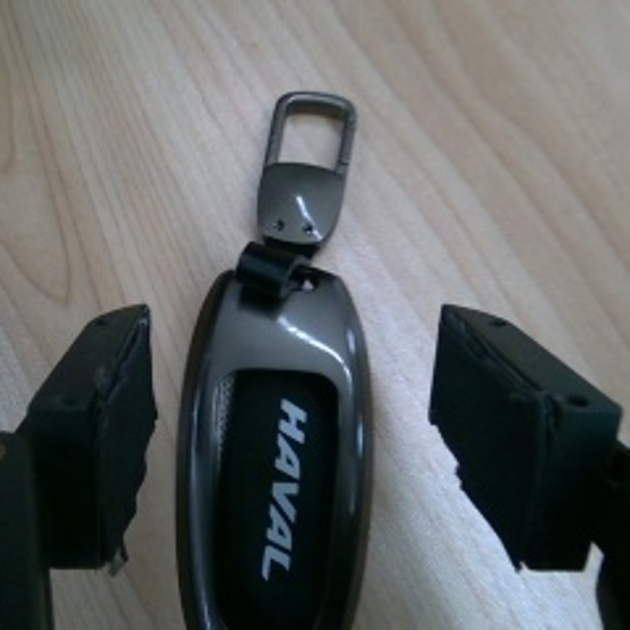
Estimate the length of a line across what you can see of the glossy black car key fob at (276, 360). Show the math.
Actual size ≈ 3.7 cm
Opposite edges: (190, 357), (366, 364)
Apparent size = √((366 - 190)² + (364 - 357)²) = 176 px
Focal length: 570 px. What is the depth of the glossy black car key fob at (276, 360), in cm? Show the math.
Distance = focal length × actual size / apparent size = 570 × 3.7 / 176 = 12.0 cm
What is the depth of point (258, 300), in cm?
12.2
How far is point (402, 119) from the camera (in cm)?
15.0
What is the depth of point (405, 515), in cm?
13.1
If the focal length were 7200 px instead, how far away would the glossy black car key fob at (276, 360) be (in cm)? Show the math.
Distance = focal length × actual size / apparent size = 7200 × 3.7 / 176 = 151.4 cm
